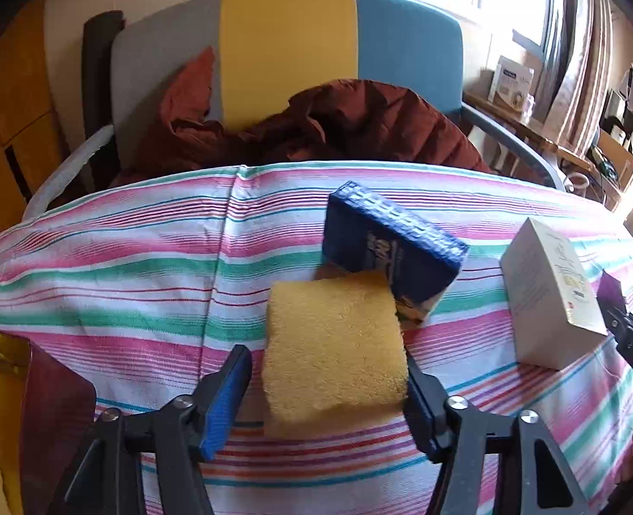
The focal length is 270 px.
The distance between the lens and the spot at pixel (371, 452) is 9 centimetres.
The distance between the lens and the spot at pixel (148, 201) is 22 centimetres.
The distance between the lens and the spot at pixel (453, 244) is 11 centimetres.
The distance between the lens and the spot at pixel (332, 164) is 27 centimetres.
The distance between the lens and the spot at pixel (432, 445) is 6 centimetres.
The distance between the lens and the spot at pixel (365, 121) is 40 centimetres.
